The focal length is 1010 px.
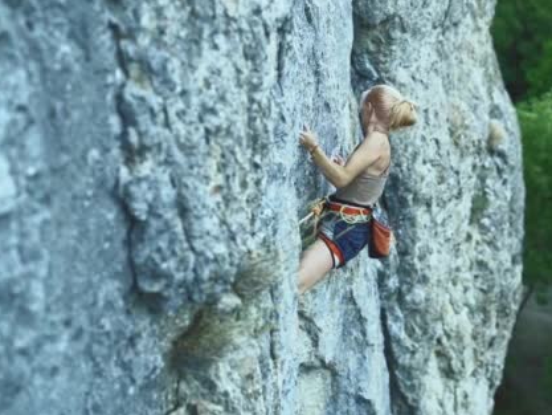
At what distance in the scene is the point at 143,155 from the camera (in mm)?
4986

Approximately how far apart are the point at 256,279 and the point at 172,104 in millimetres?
1328

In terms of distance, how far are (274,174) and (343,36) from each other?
2.58 m

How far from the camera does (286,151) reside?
627 centimetres

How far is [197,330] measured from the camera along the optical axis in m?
5.82

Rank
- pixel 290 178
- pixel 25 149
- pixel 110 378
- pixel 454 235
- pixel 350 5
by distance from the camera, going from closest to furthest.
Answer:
1. pixel 25 149
2. pixel 110 378
3. pixel 290 178
4. pixel 350 5
5. pixel 454 235

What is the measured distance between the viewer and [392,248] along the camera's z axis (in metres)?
10.2

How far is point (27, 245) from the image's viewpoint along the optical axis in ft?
14.4

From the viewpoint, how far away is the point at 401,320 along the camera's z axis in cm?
1050

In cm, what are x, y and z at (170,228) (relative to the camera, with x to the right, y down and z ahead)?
(-54, 11, 517)

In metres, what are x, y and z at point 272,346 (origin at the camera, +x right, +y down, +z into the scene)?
(-0.02, 0.87, 6.31)

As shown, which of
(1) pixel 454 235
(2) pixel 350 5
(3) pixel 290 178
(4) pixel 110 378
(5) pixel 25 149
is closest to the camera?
(5) pixel 25 149

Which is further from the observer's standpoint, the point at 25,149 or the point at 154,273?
the point at 154,273

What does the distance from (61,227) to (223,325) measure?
5.21 feet

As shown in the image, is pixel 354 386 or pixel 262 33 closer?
pixel 262 33

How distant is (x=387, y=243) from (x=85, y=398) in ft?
11.6

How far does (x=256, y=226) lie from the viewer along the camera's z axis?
578cm

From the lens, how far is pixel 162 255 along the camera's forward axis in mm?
5158

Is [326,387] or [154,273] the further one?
[326,387]

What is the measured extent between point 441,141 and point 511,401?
1256cm

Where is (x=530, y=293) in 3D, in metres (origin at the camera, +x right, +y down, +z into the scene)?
(5.79, 1.96, 23.08)

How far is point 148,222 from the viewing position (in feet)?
16.6

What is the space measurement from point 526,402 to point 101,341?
59.8ft
